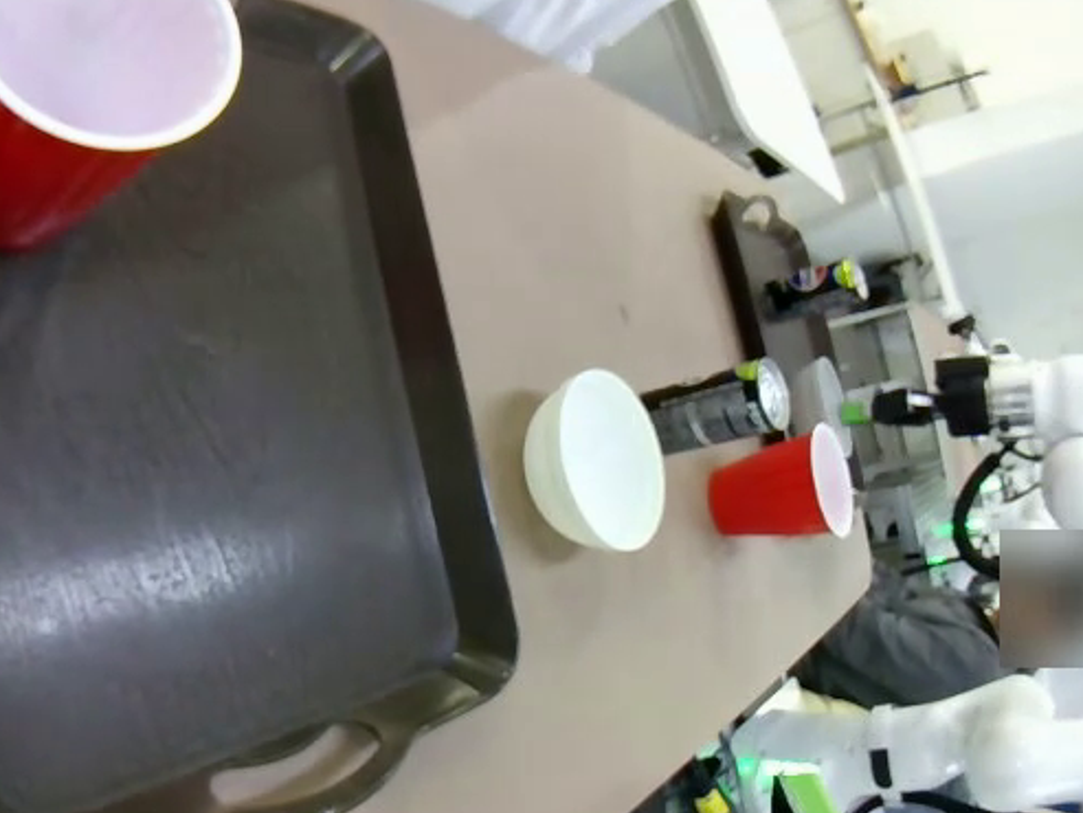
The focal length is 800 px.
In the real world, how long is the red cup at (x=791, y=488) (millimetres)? about 118 millimetres
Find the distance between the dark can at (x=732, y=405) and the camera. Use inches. about 21.0 inches
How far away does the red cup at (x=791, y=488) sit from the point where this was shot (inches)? about 23.5 inches
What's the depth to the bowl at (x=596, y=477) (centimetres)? about 46.9 centimetres
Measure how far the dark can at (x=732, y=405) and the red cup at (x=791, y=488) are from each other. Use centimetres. about 10.8 centimetres
